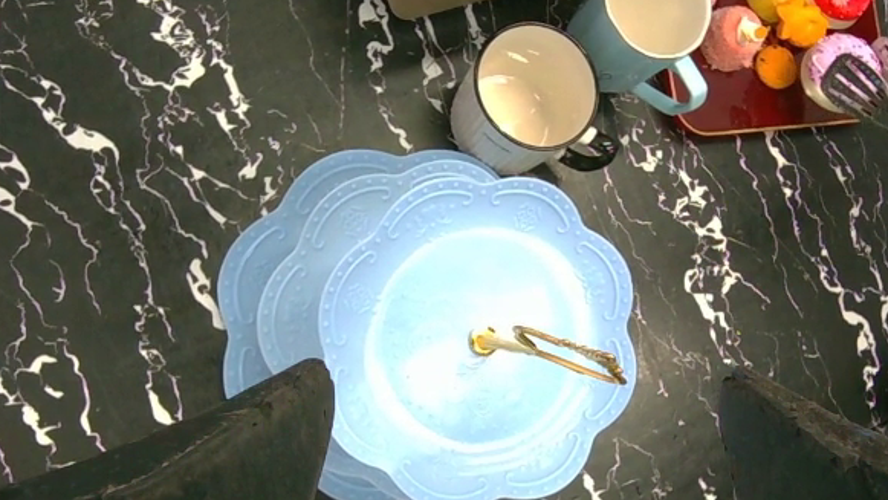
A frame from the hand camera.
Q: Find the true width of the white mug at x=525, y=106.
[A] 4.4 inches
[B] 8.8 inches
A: A
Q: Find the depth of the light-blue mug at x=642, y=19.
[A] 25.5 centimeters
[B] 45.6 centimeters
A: B
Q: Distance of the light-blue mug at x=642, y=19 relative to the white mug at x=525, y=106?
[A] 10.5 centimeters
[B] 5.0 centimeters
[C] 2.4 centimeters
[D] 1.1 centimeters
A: A
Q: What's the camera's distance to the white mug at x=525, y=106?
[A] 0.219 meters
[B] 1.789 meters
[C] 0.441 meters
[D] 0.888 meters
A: C
